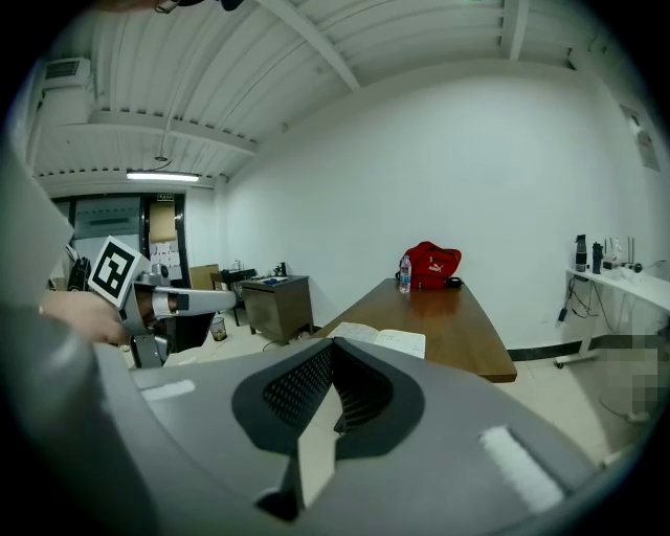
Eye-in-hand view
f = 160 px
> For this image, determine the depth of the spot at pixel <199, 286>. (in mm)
2574 millimetres
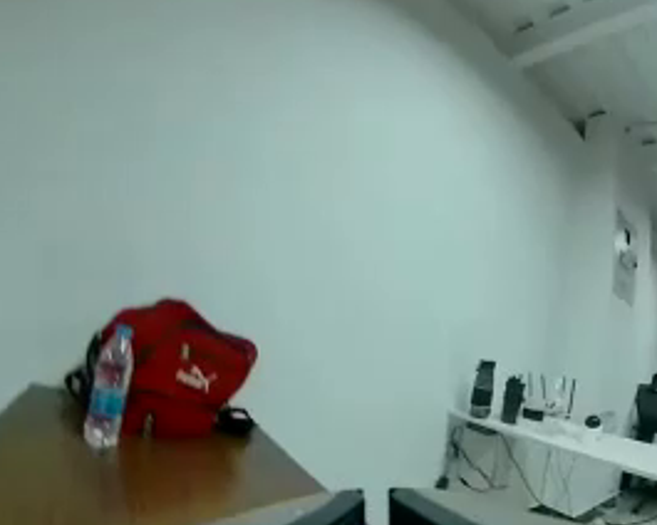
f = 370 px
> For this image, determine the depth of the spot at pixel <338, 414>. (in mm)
1177 millimetres
